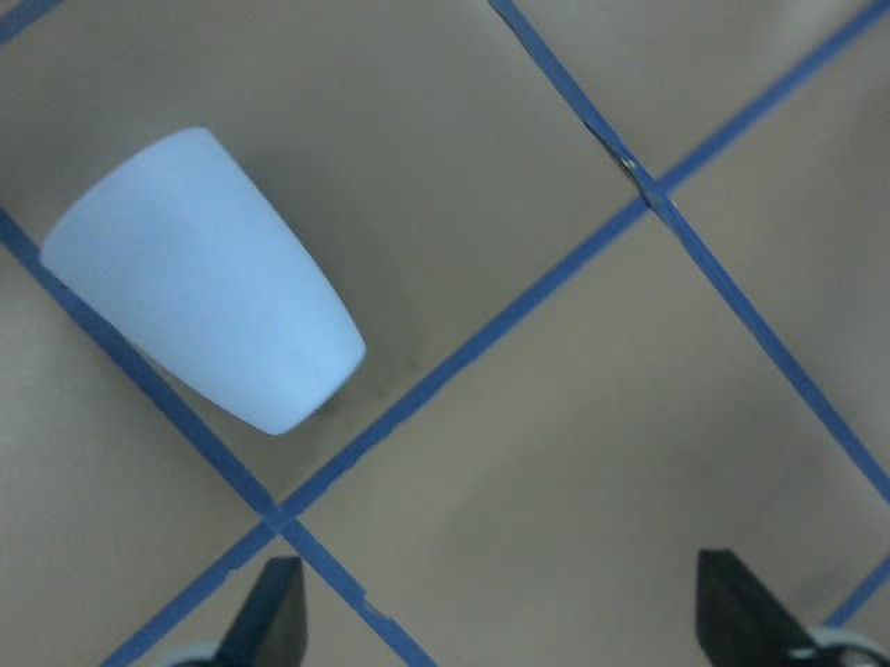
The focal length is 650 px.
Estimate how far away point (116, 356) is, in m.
0.283
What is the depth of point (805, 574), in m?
0.345
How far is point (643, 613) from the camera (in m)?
0.328
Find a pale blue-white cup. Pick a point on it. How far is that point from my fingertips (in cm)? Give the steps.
Where the fingertips would meet: at (496, 568), depth ≈ 16.0 cm
Pale blue-white cup: at (177, 250), depth ≈ 22.8 cm
Ahead = object depth - fingertip depth = 22.8 - 16.0 = 6.8 cm
Right of the fingertips ≈ -10.7 cm
Down from the fingertips ≈ -8.8 cm
Straight-line distance = sqrt(ahead^2 + right^2 + down^2) = sqrt(6.8^2 + (-10.7)^2 + (-8.8)^2) = 15.4 cm
